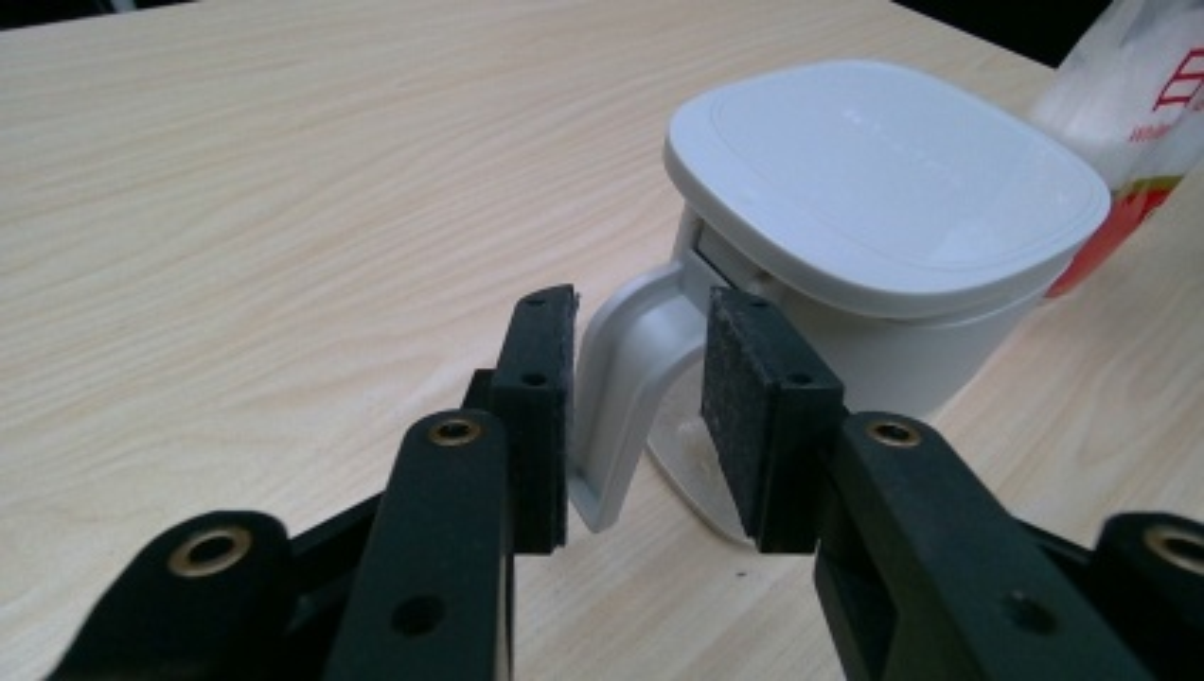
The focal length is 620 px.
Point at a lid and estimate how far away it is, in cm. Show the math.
Position in the image: (901, 200)
Opposite edges: (696, 98), (1054, 277)
Size in the image = √((1054 − 696)² + (277 − 98)²) = 400 px
Physical size ≈ 8.0 cm
Distance = focal length × physical size ÷ size in the image = 620 × 8.0 ÷ 400 = 12.4 cm
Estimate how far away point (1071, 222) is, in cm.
11.7
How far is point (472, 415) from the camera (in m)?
0.077
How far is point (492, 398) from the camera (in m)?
0.080
